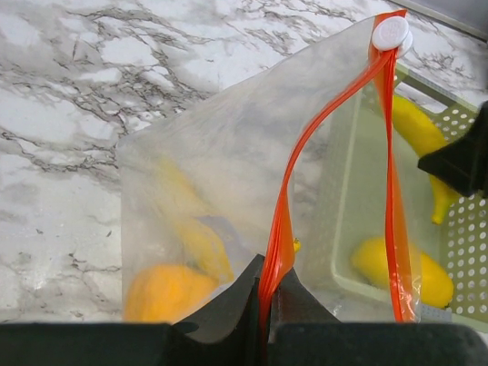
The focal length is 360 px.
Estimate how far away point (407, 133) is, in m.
0.432
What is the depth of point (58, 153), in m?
0.334
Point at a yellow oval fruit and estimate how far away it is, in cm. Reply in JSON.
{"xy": [370, 257], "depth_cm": 40.6}
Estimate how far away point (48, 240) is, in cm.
30.9
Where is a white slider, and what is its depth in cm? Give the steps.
Pixel: (392, 34)
Endpoints: (388, 50), (400, 16)
Apparent size = sqrt((400 - 388)^2 + (50 - 16)^2) = 36 px
Physical size: about 1.4 cm
Distance from the camera = focal length * physical size / apparent size = 360 * 1.4 / 36 = 14.0 cm
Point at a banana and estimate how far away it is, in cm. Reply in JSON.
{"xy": [413, 123], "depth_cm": 42.5}
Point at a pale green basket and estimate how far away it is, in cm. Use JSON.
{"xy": [335, 236], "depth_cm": 33.7}
